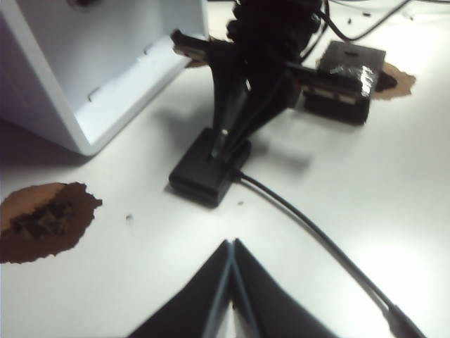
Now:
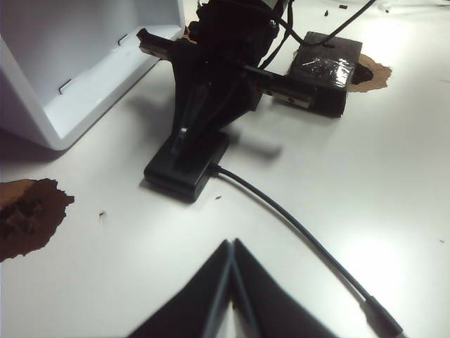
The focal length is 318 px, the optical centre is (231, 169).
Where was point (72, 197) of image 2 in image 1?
[100, 200]
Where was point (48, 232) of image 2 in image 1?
[77, 234]
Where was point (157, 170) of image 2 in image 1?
[183, 175]
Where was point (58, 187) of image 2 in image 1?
[86, 191]
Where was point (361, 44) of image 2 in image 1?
[384, 52]
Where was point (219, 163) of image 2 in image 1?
[241, 169]
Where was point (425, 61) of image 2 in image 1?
out of view
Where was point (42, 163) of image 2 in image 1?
[71, 168]
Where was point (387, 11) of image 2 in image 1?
[412, 19]
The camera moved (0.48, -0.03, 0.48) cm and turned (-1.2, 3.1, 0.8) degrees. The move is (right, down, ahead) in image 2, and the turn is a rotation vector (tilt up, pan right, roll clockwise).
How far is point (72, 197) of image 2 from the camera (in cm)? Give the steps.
Same point in image 1: (100, 200)
Lens distortion: small
Corrected for the turn = (100, 200) rotated by (1.2, -3.1, -0.8) degrees = (80, 196)
Disparity in x = 80 − 72 = 8 px, too small to triangulate
Estimated depth ≈ 28.6 cm
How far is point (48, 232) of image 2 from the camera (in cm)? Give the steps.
Same point in image 1: (77, 234)
Lens distortion: small
Corrected for the turn = (77, 234) rotated by (1.2, -3.1, -0.8) degrees = (57, 231)
Disparity in x = 57 − 48 = 9 px, too small to triangulate
Estimated depth ≈ 26.6 cm
